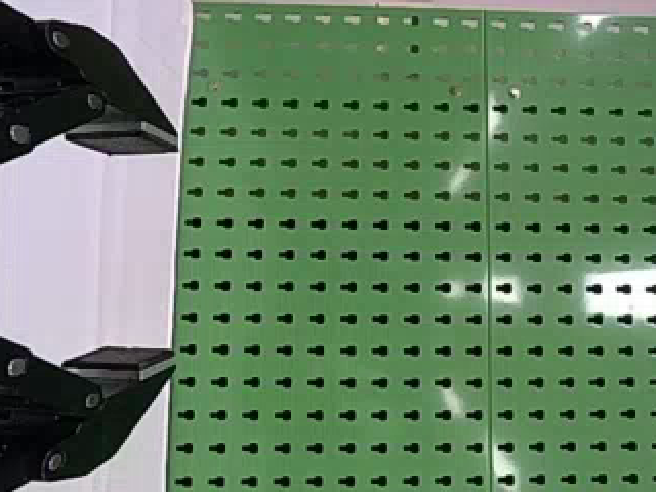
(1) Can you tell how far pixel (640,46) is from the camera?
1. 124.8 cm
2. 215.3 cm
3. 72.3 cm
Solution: 3.
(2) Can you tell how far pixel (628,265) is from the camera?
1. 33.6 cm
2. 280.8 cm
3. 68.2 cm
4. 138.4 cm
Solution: 3.
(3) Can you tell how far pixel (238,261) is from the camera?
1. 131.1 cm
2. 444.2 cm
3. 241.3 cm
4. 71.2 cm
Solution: 4.
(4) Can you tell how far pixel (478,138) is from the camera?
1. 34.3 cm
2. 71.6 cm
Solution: 2.
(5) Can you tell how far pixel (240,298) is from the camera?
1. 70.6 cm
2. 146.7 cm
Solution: 1.
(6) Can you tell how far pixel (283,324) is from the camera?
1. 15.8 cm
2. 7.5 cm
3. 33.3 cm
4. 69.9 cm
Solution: 4.
